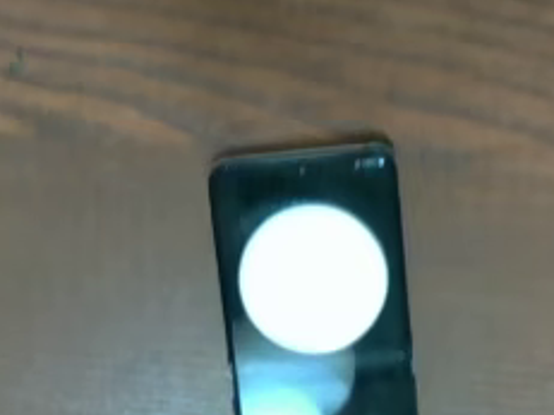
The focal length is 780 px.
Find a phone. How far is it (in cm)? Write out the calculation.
Position in the image: (303, 202)
Opposite edges: (230, 368), (412, 348)
Size in the image = sqrt((412 - 230)^2 + (368 - 348)^2) = 183 px
Actual size: about 6.9 cm
Distance from the camera = focal length * actual size / size in the image = 780 * 6.9 / 183 = 29.4 cm
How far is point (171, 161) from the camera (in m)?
0.29
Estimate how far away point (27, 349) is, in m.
0.30
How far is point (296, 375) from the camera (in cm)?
29.7
